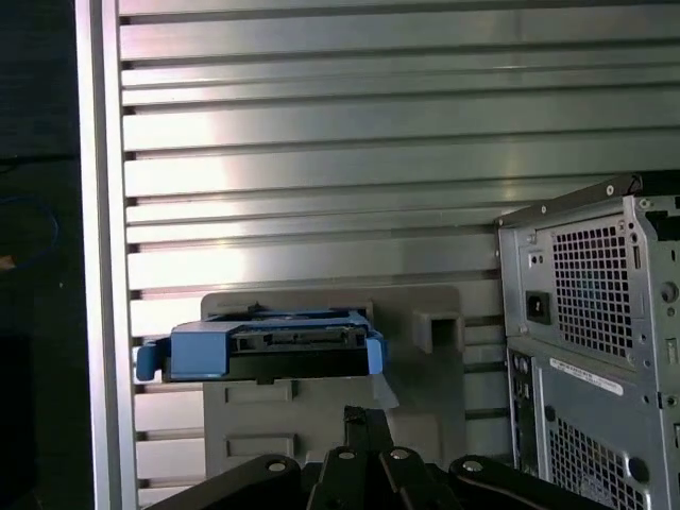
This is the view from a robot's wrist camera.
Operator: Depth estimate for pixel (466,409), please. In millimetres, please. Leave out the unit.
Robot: 357
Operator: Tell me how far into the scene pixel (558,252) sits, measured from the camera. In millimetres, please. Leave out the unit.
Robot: 289
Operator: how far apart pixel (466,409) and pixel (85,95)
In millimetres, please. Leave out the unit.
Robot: 423
